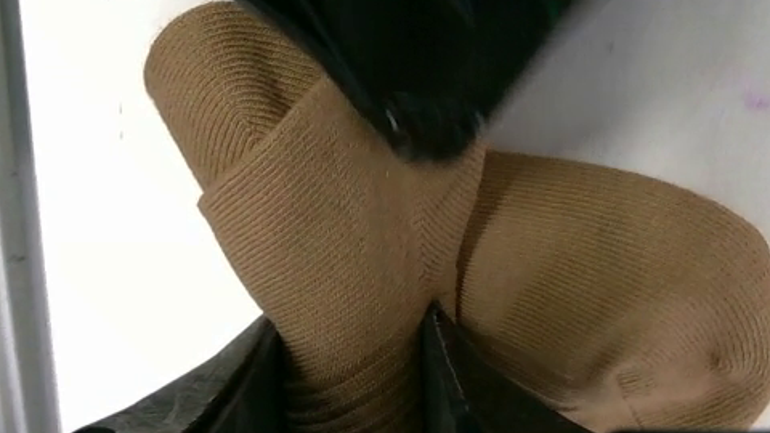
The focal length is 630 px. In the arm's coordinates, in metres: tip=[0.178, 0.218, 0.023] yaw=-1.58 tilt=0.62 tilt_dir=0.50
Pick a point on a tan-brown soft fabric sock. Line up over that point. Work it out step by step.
Tan-brown soft fabric sock: at (339, 236)
Spot straight below the gripper: (356, 320)
Gap right in the picture ≈ 0.008 m (measured in the arm's xy plane; from this camera angle, the point appears left of the landing spot)
Gap up in the picture ≈ 0.029 m
Picture right, in the arm's axes = (cos(yaw), sin(yaw)) = (cos(-1.58), sin(-1.58)) = (-0.009, -1.000)
Picture up, in the arm's axes = (-sin(yaw), cos(yaw)) = (1.000, -0.009)
Move = gap right · picture right + gap up · picture up = 0.008 · (-0.009, -1.000) + 0.029 · (1.000, -0.009) = (0.029, -0.008) m
Target = tip + move = (0.178, 0.218) + (0.029, -0.008) = (0.207, 0.210) m
Length of the move = √(0.029² + (-0.008)²) = 0.030 m
Lined up already (within 0.02 m)? 0.030 ≥ 0.02, so no
